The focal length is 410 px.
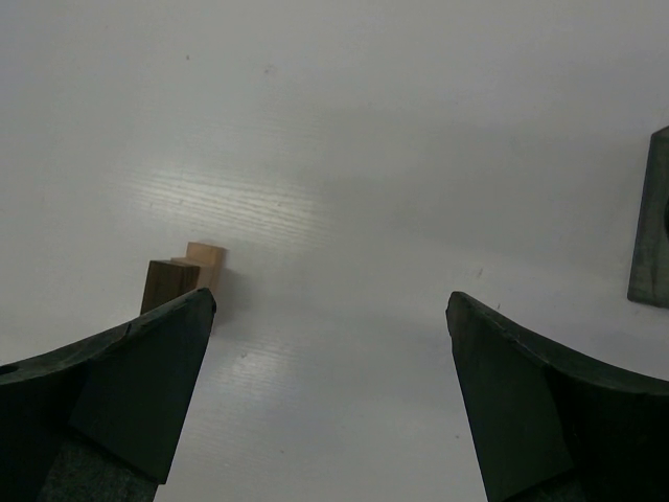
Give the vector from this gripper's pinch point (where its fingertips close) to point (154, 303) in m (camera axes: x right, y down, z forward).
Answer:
(-0.143, 0.025, 0.173)

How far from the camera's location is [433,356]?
1.236 ft

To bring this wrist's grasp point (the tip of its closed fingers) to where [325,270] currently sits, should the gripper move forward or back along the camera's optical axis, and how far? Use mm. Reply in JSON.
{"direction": "forward", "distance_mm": 237}

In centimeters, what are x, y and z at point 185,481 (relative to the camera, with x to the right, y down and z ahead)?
(-15.2, 22.5, 39.4)

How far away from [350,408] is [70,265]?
0.310 m

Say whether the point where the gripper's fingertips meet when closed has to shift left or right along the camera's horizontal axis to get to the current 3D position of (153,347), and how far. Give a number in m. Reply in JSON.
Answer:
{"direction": "left", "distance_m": 0.044}

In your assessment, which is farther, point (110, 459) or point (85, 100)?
point (85, 100)

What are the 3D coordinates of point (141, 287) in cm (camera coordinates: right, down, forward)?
(-19.7, 3.7, 40.0)

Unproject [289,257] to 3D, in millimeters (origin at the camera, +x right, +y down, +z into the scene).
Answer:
(-51, 9, 389)

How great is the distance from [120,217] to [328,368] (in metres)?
0.251

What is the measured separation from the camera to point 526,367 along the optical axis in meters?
0.085

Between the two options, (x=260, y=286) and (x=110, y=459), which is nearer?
(x=110, y=459)

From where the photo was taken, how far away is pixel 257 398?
1.277 ft

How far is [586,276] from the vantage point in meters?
0.367

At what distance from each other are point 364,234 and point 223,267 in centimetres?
13.8

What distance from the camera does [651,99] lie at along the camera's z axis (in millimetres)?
364

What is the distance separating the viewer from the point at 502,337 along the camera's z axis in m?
0.099

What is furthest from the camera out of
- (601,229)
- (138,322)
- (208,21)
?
(208,21)

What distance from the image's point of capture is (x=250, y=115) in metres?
0.394

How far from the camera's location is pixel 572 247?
0.368 metres

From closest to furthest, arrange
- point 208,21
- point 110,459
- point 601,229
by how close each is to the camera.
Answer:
point 110,459 → point 601,229 → point 208,21

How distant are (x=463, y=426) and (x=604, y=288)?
0.583 ft

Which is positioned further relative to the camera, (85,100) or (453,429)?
(85,100)

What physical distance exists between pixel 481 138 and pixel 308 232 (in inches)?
7.12

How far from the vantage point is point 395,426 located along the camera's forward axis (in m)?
0.378

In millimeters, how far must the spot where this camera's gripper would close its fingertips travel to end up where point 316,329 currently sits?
244

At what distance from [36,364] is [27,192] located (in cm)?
42.7
